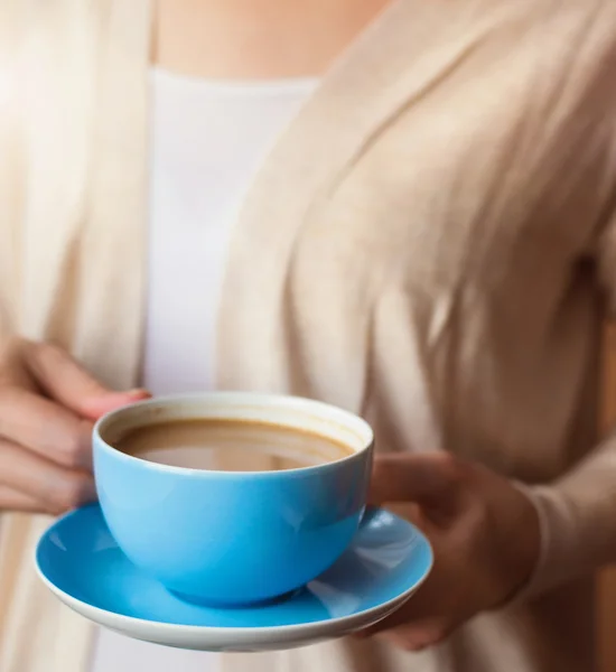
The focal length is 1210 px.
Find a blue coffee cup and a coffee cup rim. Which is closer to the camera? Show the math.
Blue coffee cup: pixel (233, 506), depth ≈ 42.1 cm
Coffee cup rim: pixel (249, 402), depth ≈ 49.1 cm
Compare the depths: 42.1 < 49.1
Answer: blue coffee cup
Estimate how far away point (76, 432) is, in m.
0.51
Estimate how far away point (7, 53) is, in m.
0.62
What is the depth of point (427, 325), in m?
0.59
